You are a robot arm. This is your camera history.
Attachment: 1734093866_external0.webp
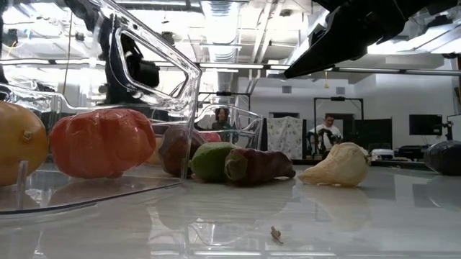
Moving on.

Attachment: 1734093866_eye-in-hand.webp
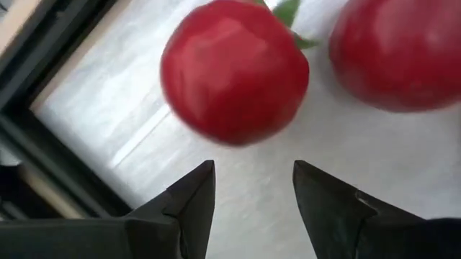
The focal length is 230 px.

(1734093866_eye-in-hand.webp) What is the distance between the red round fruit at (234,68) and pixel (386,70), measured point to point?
The real-world distance between the red round fruit at (234,68) and pixel (386,70) is approximately 65 mm.
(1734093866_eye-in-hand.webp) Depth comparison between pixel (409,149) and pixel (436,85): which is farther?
Between pixel (409,149) and pixel (436,85), the one lying at greater depth is pixel (409,149).
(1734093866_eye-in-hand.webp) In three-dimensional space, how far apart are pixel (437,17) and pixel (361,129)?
Going straight from pixel (437,17) to pixel (361,129) covers 83 mm.
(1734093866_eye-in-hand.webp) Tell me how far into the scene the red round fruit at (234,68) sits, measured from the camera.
The distance between the lens and the red round fruit at (234,68) is 108 mm.
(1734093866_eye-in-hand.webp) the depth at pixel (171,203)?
The distance from the camera to pixel (171,203) comes out to 65 mm.
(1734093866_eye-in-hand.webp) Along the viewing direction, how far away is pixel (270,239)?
The estimated depth of pixel (270,239) from the camera is 190 mm.
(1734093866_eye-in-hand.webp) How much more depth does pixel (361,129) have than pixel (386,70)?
Depth-wise, pixel (361,129) exceeds pixel (386,70) by 61 mm.
